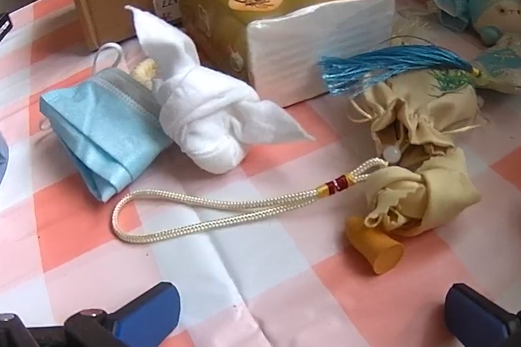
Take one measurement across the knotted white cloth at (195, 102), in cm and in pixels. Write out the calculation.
True size ≈ 3.8 cm
Opposite edges: (169, 137), (219, 72)
Size in pixels = sqrt((219 - 169)^2 + (137 - 72)^2) = 82 px
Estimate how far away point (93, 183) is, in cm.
17.8
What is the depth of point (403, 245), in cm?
16.8
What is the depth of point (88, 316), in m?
0.088
